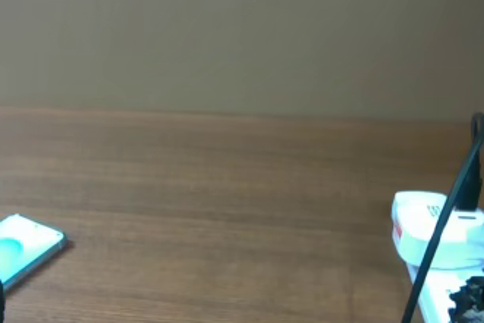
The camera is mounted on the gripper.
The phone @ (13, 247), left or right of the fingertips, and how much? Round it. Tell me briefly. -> 17 cm left, roughly.
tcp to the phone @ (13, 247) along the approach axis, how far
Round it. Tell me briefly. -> About 22 cm, forward only.
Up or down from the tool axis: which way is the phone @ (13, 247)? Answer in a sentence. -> Move the gripper down.
